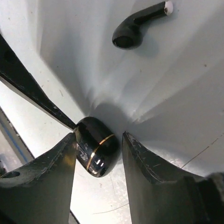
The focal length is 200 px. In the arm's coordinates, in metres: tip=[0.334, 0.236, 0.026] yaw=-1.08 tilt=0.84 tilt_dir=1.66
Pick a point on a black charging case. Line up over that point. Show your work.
Black charging case: at (95, 147)
Where the gripper would land: (99, 135)
Offset right in the picture ≈ 0.003 m
Offset up in the picture ≈ -0.004 m
Picture right, in the arm's axes = (cos(yaw), sin(yaw)) = (cos(-1.08), sin(-1.08)) = (0.471, -0.882)
Picture up, in the arm's axes = (-sin(yaw), cos(yaw)) = (0.882, 0.471)
Move = offset right × picture right + offset up × picture up = 0.003 × (0.471, -0.882) + (-0.004) × (0.882, 0.471) = (-0.002, -0.005) m
Target = tip + move = (0.334, 0.236) + (-0.002, -0.005) = (0.332, 0.231) m
Length of the move = √((-0.002)² + (-0.005)²) = 0.005 m
Lined up before the move (within 0.02 m)? 0.005 < 0.02, so yes
